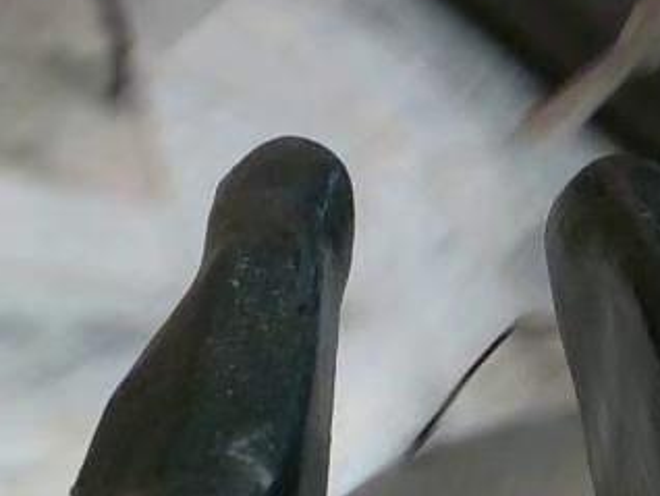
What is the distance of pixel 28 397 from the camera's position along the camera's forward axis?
82.9 centimetres

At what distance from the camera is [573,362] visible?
97 mm

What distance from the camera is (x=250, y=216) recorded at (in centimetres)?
7.6

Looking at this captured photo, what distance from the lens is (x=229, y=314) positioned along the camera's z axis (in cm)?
6.5

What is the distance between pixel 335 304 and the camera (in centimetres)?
7.4

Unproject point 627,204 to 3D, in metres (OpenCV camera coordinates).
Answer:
(0.031, -0.004, 0.086)

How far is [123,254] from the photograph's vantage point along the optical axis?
36.10 inches

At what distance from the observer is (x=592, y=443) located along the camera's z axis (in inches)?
3.55

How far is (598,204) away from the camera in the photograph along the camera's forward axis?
0.089 m

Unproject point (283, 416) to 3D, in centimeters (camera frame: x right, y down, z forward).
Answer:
(-0.3, 1.2, 6.0)

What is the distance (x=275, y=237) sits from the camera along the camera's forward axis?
72 millimetres
